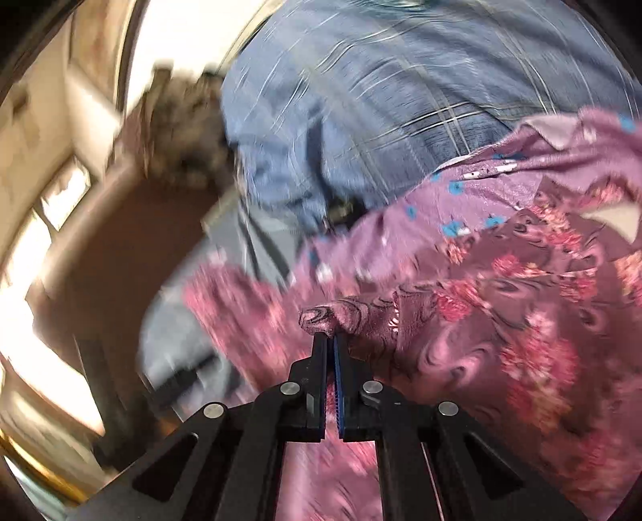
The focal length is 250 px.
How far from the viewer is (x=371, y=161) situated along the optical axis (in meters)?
0.344

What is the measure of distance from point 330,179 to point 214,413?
0.401 meters

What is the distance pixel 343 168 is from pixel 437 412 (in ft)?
1.255

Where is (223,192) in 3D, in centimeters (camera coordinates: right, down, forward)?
(-29.5, -23.6, 64.0)

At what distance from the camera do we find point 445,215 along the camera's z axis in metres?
0.247

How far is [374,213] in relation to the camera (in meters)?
0.376

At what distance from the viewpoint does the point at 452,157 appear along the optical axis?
10.51 inches

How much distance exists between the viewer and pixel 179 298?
0.437m

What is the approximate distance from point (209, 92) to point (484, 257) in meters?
0.763

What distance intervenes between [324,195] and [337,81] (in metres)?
0.205

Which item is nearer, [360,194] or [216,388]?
[216,388]

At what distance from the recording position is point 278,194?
18.86 inches

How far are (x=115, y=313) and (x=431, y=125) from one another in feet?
2.374

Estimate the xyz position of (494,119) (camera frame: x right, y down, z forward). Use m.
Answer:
(0.200, -0.185, 0.198)

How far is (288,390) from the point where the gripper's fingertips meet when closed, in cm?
5.3

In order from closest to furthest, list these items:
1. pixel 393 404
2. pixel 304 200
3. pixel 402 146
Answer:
pixel 393 404 → pixel 402 146 → pixel 304 200

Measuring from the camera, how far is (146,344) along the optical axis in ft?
1.318

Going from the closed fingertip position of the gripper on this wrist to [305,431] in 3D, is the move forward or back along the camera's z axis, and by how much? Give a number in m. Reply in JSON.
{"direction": "back", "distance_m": 0.063}

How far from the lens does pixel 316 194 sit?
43.7 cm

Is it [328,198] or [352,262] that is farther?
[328,198]

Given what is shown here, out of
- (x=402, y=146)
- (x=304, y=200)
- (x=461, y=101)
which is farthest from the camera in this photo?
(x=304, y=200)

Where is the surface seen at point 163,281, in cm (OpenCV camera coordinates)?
(-41.2, 1.8, 52.8)

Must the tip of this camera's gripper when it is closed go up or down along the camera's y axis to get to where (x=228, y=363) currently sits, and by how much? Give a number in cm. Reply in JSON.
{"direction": "down", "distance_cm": 9.5}

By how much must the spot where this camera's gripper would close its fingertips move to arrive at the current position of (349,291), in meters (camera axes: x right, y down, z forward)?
(0.025, -0.018, 0.139)

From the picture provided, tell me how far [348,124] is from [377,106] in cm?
6.1

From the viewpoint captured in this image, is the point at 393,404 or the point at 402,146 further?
the point at 402,146

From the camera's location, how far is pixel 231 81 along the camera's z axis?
0.414 metres
